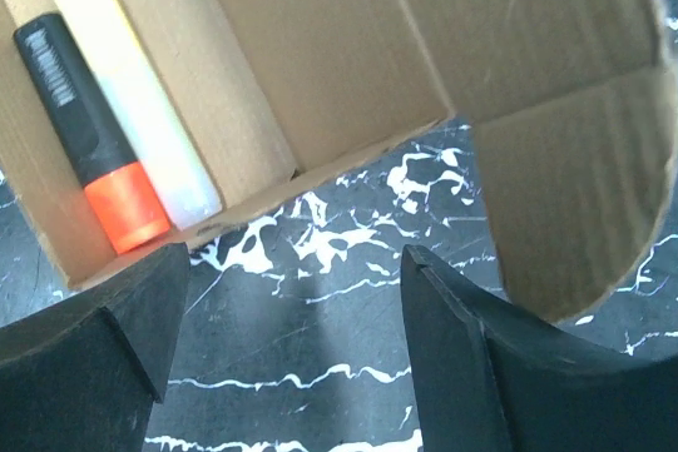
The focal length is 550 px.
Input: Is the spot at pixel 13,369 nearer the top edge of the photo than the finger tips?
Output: No
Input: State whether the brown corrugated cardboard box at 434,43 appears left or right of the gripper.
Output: Right
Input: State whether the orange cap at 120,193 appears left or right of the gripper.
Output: Left
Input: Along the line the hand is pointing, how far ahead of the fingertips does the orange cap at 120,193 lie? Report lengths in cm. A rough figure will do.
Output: 6cm
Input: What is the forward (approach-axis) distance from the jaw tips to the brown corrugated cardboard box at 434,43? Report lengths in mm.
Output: 13mm
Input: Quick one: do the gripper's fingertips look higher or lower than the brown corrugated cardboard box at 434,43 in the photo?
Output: Lower
